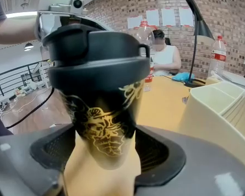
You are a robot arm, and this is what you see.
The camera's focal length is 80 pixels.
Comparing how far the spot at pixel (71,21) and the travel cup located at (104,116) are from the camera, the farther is the spot at pixel (71,21).
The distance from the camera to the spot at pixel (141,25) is 27.1cm.
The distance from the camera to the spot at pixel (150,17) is 100.3cm.
